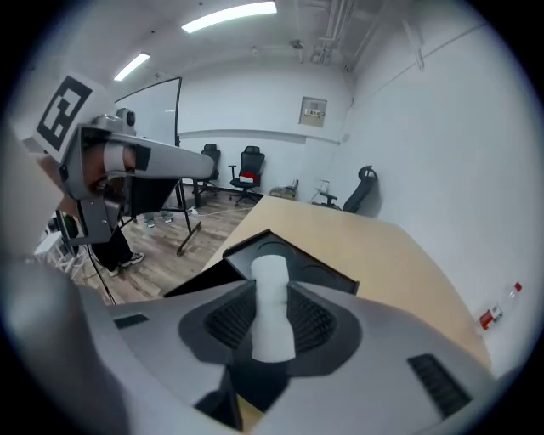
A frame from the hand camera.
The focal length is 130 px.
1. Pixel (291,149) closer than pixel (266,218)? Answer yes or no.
No
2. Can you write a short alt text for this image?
Fisheye view of a gripper holding a white object above a black tray on a table in a white-walled room.
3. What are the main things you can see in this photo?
A gripper holding a white object, a black tray-like item on a table, office chairs, a whiteboard, a bottle with a red cap, and another handheld device with a square marker.
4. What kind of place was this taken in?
It is an indoor room with white walls, a wood-look floor, ceiling lights and a light wooden table.
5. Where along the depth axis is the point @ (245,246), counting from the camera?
Depth: 277 mm.
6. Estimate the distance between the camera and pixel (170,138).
938 mm or so.
